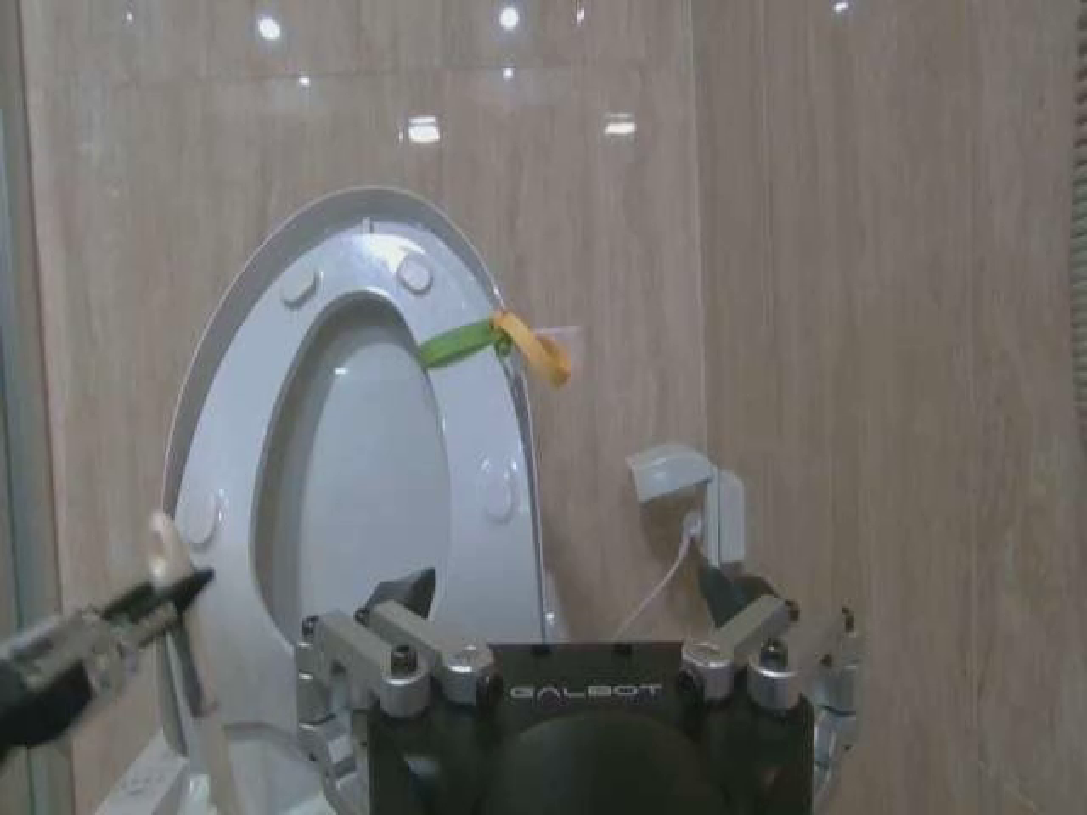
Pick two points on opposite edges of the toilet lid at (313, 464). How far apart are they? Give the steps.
Real span: about 37.9 cm
Endpoints: (166, 506), (525, 405)
Apparent span = sqrt((525 - 166)^2 + (506 - 405)^2) = 373 px
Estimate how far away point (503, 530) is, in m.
0.547
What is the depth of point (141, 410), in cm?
88.1
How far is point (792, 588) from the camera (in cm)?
66.0
